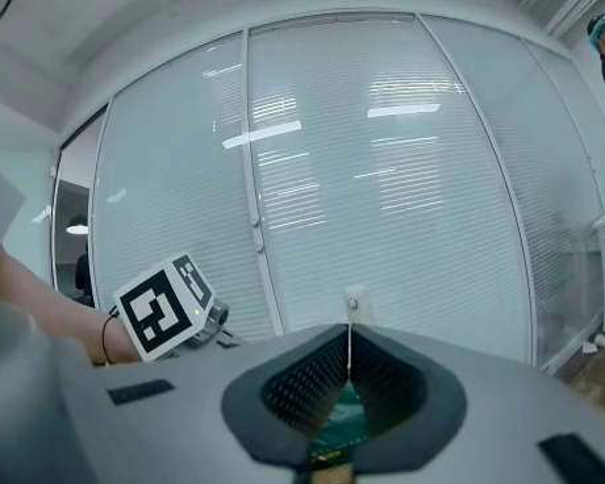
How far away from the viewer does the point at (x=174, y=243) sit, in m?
around 0.733 m
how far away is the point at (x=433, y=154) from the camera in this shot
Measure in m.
around 0.581 m
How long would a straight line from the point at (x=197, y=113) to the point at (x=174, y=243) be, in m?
around 0.553 m
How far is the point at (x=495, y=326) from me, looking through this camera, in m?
around 0.517 m
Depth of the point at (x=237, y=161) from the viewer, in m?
around 0.703 m
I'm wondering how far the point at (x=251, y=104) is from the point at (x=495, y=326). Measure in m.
around 1.332 m
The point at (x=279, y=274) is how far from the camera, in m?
around 0.663 m
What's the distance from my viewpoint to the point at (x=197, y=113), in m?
around 0.750 m
